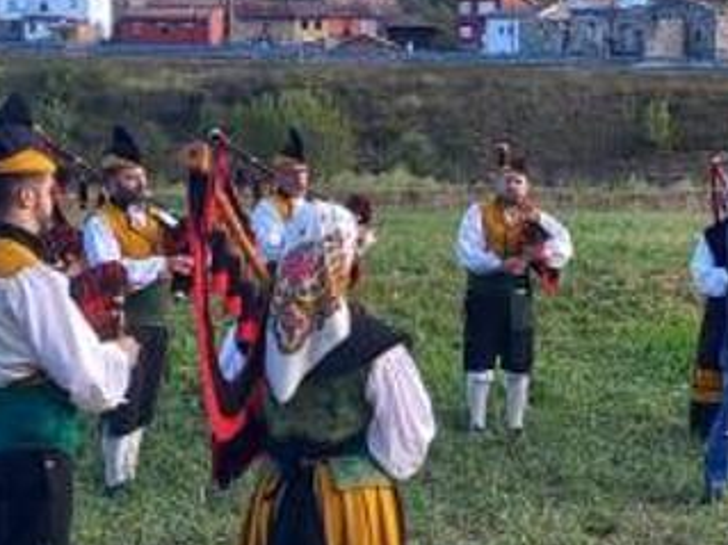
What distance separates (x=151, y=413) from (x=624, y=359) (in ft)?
15.0

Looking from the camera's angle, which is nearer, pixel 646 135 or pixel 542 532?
pixel 542 532

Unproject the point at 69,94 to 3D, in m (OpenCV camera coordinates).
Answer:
(-7.16, -4.44, 56.66)

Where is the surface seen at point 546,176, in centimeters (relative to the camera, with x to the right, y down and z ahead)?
(418, -222, 5036)

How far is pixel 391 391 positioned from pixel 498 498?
220 inches

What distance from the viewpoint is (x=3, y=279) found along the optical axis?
7325 millimetres

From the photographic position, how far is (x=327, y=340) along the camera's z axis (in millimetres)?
6589

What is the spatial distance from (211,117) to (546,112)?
814 cm

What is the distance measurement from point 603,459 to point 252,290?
6658 millimetres

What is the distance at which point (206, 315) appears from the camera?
7.04 m

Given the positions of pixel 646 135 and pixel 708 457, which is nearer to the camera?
pixel 708 457

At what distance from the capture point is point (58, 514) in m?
7.56

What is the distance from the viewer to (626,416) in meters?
14.5

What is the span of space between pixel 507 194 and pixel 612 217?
11.6m

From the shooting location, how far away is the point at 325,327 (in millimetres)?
6598

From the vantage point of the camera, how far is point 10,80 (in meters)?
57.2

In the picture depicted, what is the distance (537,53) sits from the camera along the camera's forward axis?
68932mm

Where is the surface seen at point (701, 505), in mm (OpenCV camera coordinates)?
(1832, 1281, 11802)

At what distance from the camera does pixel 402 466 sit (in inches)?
261

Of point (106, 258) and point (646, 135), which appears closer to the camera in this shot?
point (106, 258)

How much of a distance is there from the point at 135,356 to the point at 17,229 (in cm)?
67
